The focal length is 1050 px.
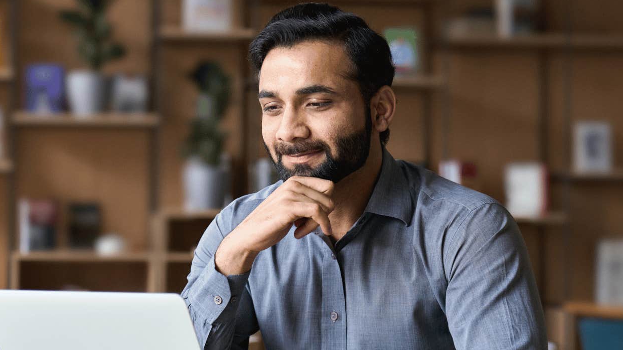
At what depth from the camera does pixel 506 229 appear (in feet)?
5.63

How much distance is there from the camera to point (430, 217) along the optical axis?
1.79 meters

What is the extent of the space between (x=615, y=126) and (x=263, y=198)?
3699 mm

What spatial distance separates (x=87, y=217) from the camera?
4.83 meters

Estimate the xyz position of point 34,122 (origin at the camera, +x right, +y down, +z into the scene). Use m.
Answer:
(-1.25, -0.24, 4.68)

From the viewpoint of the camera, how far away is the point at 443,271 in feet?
5.76

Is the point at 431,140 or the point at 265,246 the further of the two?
the point at 431,140

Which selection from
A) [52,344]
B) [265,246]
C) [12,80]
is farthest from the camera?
[12,80]

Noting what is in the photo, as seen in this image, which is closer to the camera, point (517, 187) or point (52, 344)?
point (52, 344)

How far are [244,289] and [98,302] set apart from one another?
61 centimetres

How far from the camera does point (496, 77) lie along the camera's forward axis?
5234mm

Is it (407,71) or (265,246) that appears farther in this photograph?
(407,71)

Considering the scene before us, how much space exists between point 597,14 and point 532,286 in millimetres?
3928

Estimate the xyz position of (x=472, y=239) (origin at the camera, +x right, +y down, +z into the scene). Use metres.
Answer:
(0.26, 0.10, 1.71)

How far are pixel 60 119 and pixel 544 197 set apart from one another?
2261 millimetres

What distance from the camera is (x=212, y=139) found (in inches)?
185

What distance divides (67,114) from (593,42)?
2.49 m

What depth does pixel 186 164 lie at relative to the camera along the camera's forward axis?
16.3 feet

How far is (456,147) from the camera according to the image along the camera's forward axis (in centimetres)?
517

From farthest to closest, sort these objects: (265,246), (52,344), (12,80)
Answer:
1. (12,80)
2. (265,246)
3. (52,344)

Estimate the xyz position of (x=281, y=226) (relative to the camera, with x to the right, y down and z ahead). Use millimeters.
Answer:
(-48, 82, 1681)

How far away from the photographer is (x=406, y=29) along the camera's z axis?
16.3ft

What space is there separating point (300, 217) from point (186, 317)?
0.54m
